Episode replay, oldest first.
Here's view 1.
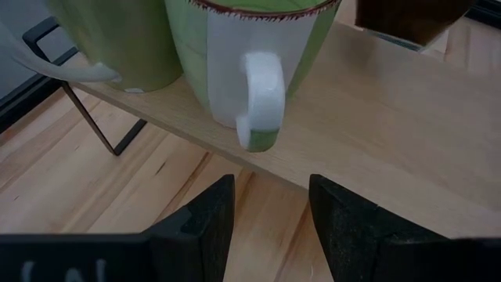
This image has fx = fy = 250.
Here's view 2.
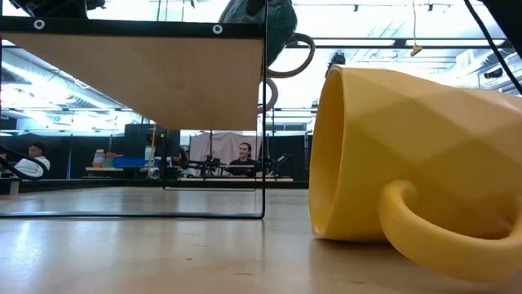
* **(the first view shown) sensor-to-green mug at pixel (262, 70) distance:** 4.3 in
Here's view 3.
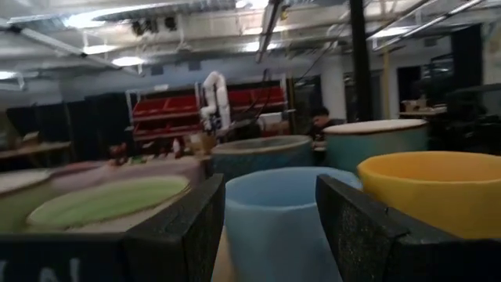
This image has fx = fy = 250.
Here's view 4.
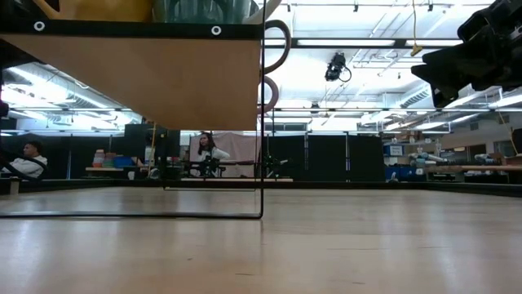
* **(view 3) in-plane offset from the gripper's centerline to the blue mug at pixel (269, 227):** 0.1 in to the left, 1.0 in down
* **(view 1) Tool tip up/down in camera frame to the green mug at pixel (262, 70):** up
